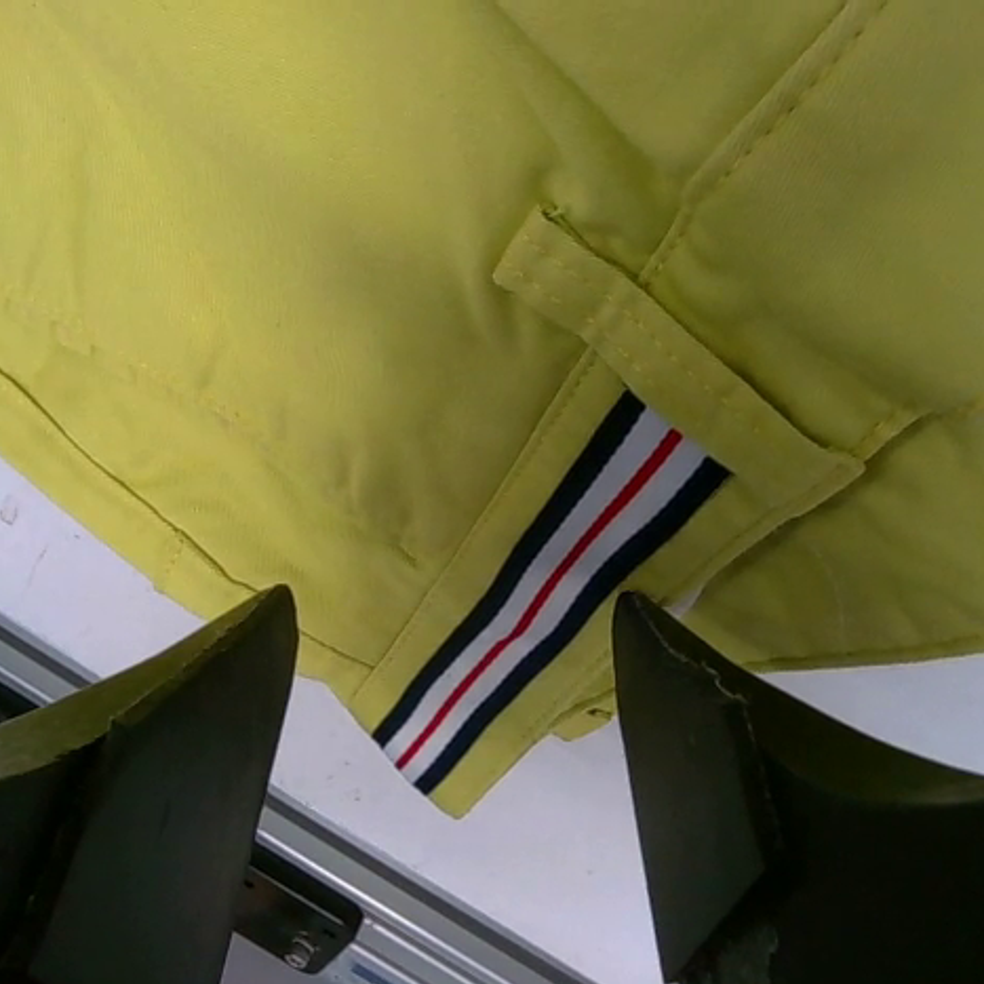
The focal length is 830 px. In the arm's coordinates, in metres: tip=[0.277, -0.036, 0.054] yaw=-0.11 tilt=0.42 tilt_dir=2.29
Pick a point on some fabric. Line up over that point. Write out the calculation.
Fabric: pixel (302, 285)
Spot straight below the gripper: (475, 568)
Error right in the image ≈ -0.037 m
Error up in the image ≈ 0.048 m
Image right, in the arm's axes = (cos(yaw), sin(yaw)) = (cos(-0.11), sin(-0.11)) = (0.994, -0.110)
Image up, in the arm's axes = (-sin(yaw), cos(yaw)) = (0.110, 0.994)
Move = error right * image right + error up * image up = -0.037 * (0.994, -0.110) + 0.048 * (0.110, 0.994) = (-0.031, 0.052) m
New position = tip + move = (0.277, -0.036) + (-0.031, 0.052) = (0.246, 0.016) m
Distance to move = sqrt((-0.031)^2 + 0.052^2) = 0.061 m
Lined up before moving (within 0.02 m)? 0.061 >= 0.02, so no
